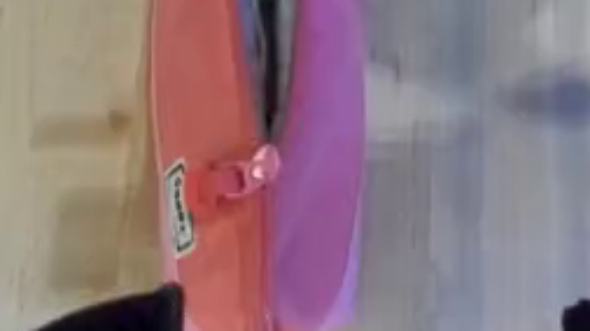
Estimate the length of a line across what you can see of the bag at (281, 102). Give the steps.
Physical size ~ 8.1 cm
Opposite edges: (152, 102), (362, 102)
Size in the image = 362 - 152 = 210 px
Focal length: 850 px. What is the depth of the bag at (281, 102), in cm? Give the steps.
Depth = focal length * physical size / size in the image = 850 * 8.1 / 210 = 32.8 cm
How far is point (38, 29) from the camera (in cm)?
40.5
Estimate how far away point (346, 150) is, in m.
0.322
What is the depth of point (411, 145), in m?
0.387
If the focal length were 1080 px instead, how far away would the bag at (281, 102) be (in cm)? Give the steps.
Depth = focal length * physical size / size in the image = 1080 * 8.1 / 210 = 41.7 cm
